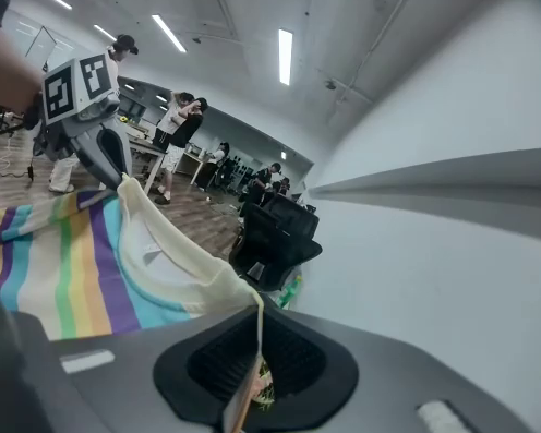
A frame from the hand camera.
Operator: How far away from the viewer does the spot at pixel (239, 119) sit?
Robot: 3.78 meters
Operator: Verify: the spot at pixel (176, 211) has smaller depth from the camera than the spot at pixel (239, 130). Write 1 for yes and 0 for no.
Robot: 1
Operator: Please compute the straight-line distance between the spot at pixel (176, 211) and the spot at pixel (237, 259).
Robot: 1.70 meters
